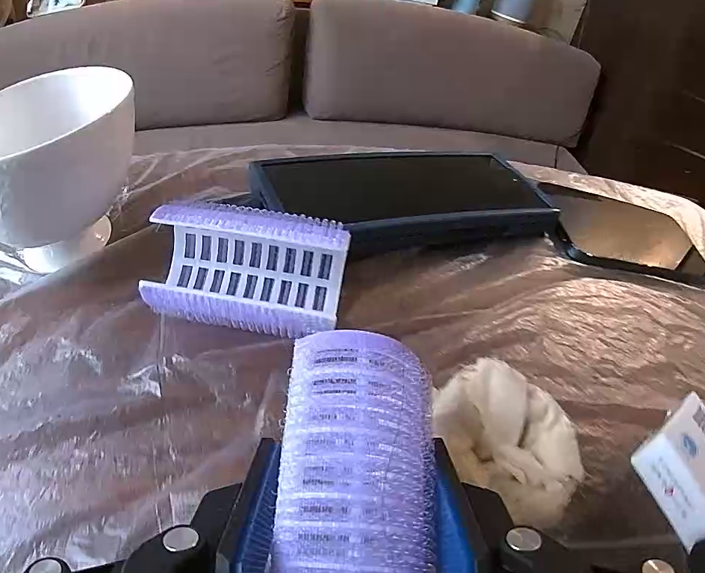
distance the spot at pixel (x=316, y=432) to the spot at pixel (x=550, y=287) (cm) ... 16.7
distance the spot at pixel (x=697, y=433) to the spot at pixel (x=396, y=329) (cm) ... 12.3
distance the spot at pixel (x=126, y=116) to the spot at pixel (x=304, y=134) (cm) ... 102.4
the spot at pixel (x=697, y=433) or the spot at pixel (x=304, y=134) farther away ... spot at pixel (x=304, y=134)
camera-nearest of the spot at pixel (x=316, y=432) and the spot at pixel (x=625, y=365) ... spot at pixel (x=316, y=432)
